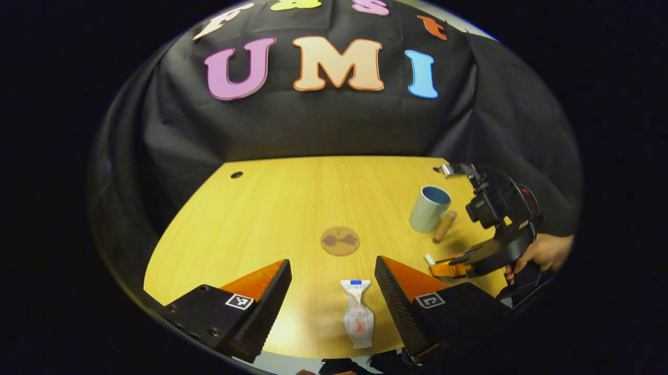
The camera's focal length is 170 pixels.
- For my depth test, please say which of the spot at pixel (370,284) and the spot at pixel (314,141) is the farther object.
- the spot at pixel (314,141)
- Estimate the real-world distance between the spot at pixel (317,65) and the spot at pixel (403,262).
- 72.9 cm or so.
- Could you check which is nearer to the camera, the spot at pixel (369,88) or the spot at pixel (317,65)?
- The spot at pixel (317,65), I think.
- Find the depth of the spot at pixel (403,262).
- I'd say 28.1 cm.
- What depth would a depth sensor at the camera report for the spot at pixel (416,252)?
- I'd estimate 30.1 cm.
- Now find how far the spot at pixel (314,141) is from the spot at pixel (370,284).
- Roughly 62.6 cm.
